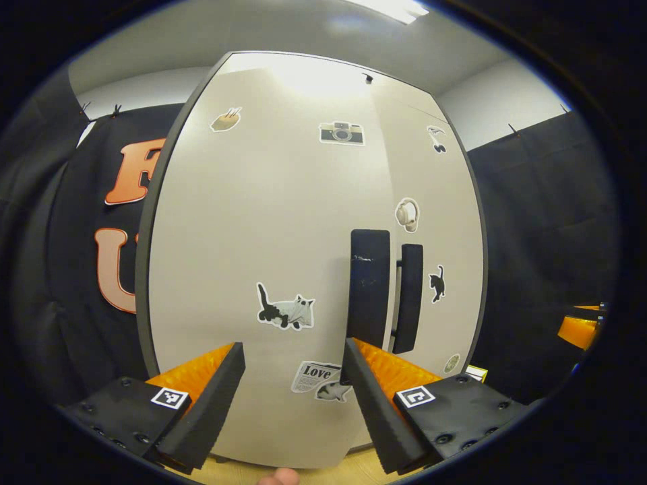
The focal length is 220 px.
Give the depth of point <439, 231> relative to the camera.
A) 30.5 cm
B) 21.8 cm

A

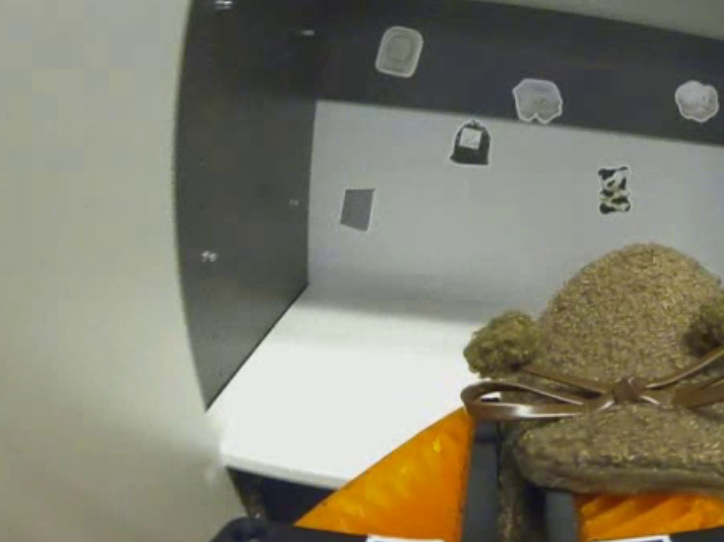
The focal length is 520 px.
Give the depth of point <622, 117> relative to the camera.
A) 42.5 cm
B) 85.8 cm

A

